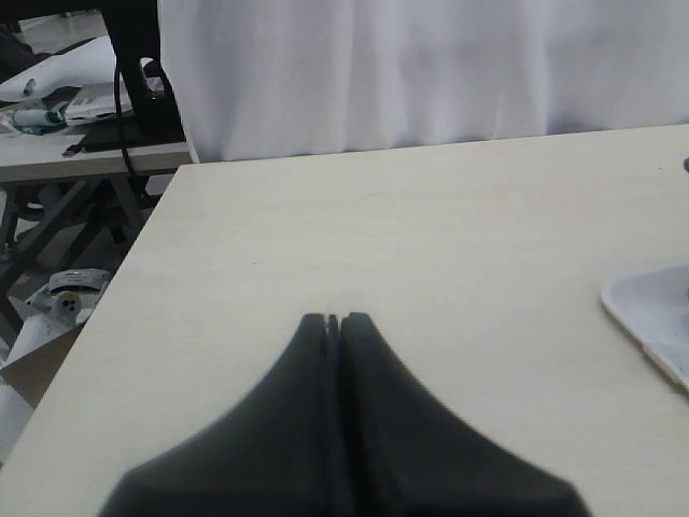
Operator: From this vantage point, how far off is the point at (634, 290), in meters? Round it. Use a full sentence.
Robot: The z-distance from the camera to the point at (634, 290) is 0.40 m.
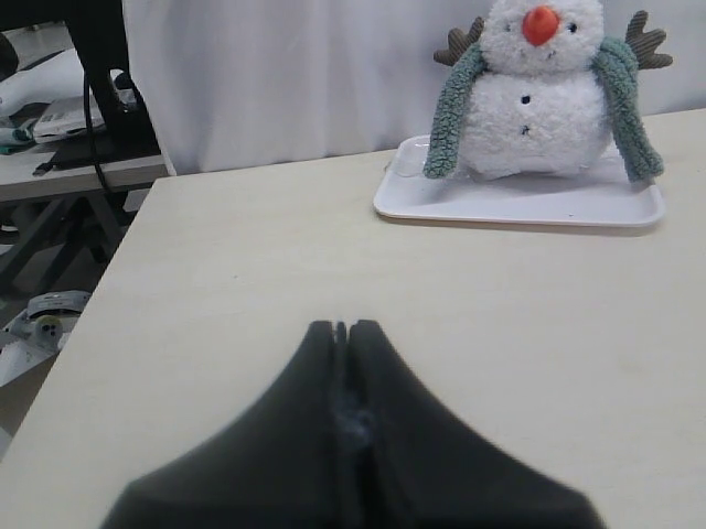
Operator: From this vantage point, how far off is the point at (514, 35), in meters? Round it. Use a full sentence.
Robot: The z-distance from the camera to the point at (514, 35) is 0.49 m.
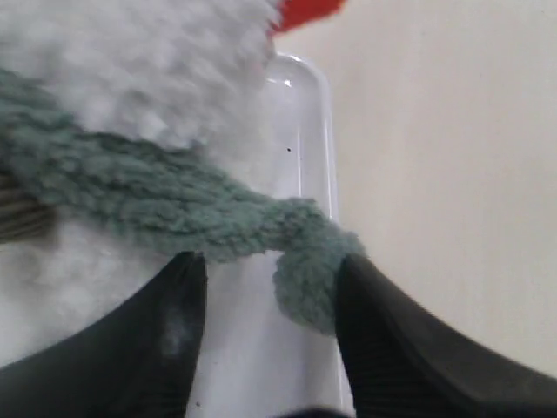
Operator: From this vantage point, how far off is the point at (476, 105), in meters? Round it. Use a full sentence.
Robot: The z-distance from the camera to the point at (476, 105) is 0.31 m.
